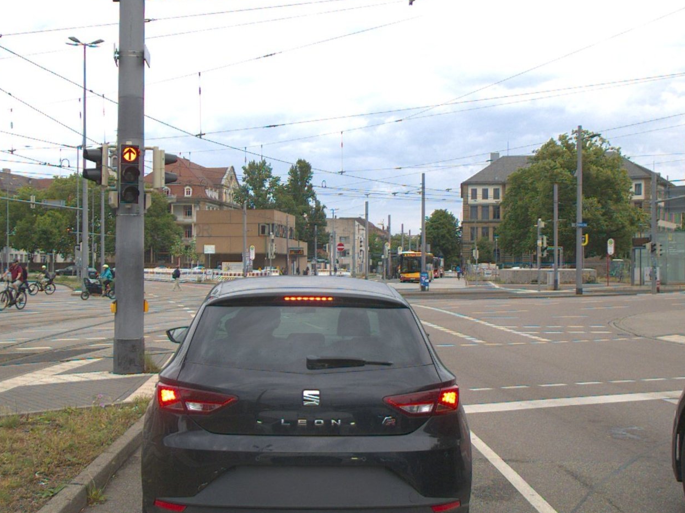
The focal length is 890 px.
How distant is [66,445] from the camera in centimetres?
689

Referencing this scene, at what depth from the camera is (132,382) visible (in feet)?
39.1

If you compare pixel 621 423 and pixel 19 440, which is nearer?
pixel 19 440

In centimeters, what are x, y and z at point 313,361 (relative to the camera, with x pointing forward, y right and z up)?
(430, -14, -49)

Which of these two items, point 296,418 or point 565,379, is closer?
point 296,418

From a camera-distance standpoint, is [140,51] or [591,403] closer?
[591,403]

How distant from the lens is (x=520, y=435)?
8.55 metres

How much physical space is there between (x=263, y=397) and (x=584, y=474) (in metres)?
3.65

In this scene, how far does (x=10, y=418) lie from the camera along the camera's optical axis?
8283 mm

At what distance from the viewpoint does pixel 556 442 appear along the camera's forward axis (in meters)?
8.20

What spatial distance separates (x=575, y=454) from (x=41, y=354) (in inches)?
466

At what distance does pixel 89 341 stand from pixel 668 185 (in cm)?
4349

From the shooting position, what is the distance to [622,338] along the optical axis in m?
22.2

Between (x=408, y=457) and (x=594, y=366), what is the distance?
12.0 m

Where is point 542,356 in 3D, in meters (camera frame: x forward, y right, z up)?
(16.94, 3.77, -1.81)

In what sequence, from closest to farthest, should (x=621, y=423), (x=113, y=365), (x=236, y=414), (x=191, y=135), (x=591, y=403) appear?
(x=236, y=414) → (x=621, y=423) → (x=591, y=403) → (x=113, y=365) → (x=191, y=135)

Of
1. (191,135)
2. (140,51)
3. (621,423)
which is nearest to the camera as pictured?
(621,423)

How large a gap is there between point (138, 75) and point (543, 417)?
24.1 feet

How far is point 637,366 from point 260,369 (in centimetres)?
1266

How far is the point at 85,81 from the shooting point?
52.6 metres

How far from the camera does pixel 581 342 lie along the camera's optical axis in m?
20.6

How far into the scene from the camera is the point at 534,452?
7.78 metres

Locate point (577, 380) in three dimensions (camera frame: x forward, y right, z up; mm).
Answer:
(13277, 3474, -1741)
